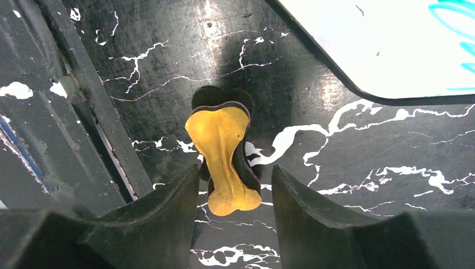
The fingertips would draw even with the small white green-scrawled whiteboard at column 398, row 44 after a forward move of 33 millimeters.
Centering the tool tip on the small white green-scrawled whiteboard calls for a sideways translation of 91 millimeters right.
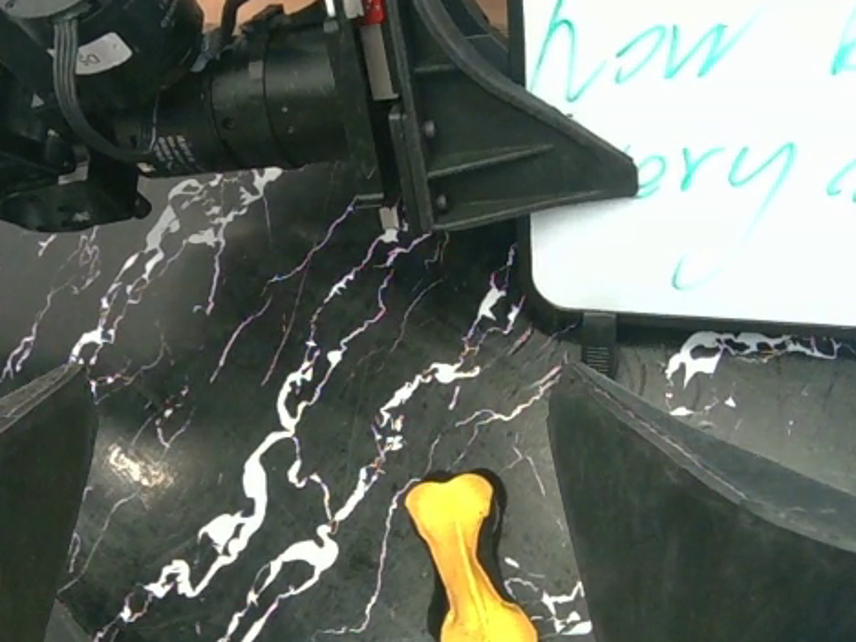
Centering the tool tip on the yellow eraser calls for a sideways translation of 66 millimeters right.
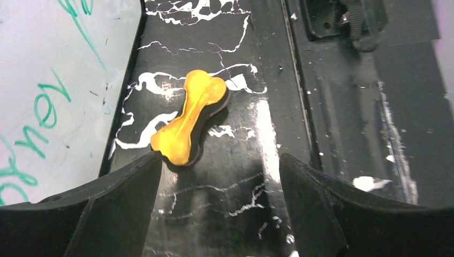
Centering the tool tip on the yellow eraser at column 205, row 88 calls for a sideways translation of 10 millimeters left.
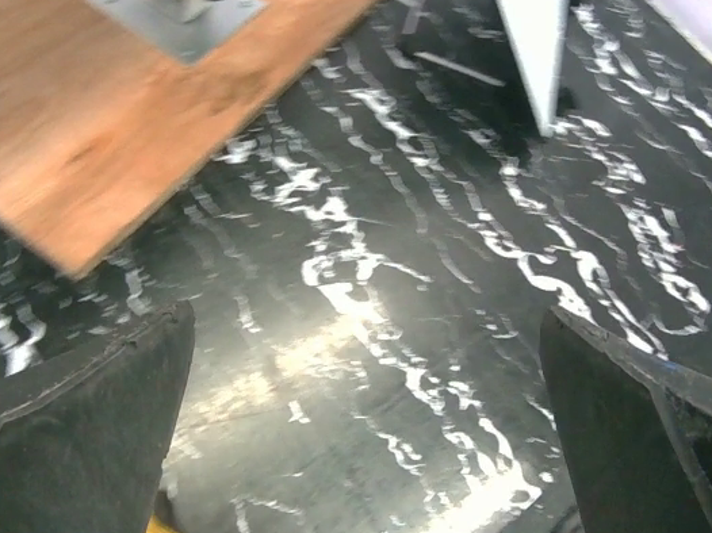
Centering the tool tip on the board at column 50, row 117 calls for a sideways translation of 218 millimeters left.
